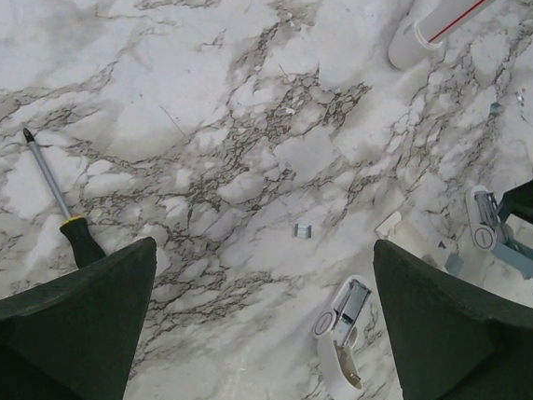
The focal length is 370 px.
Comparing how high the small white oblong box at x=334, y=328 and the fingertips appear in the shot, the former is lower.
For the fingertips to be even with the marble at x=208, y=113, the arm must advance 17 cm.
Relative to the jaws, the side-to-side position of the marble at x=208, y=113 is 5 cm to the left.
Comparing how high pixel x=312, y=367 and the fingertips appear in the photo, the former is lower.
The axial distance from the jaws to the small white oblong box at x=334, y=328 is 3 cm.
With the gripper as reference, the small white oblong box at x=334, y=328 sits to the right.
